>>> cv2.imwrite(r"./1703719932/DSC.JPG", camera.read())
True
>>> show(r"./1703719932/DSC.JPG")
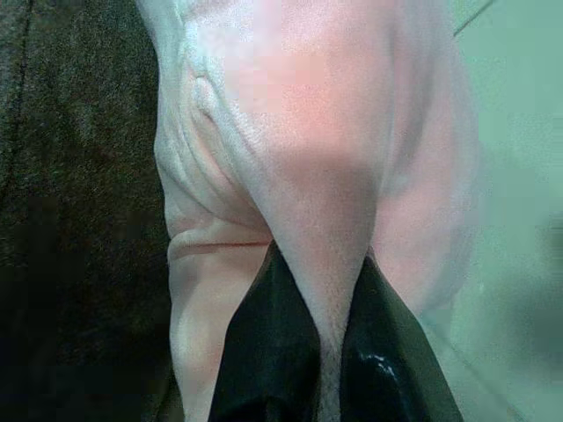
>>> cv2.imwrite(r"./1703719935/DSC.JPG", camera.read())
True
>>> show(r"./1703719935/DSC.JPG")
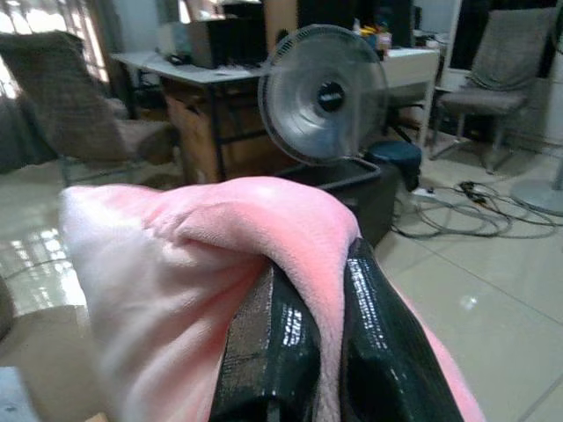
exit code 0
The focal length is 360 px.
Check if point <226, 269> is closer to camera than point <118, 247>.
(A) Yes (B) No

A

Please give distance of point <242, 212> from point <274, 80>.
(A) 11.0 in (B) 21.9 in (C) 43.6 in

C

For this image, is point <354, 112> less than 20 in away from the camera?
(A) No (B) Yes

A

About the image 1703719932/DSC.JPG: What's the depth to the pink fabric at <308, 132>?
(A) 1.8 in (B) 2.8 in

B

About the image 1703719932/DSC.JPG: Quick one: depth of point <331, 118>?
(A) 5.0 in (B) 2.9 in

B

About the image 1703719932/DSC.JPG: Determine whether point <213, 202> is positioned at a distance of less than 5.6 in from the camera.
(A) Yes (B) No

A

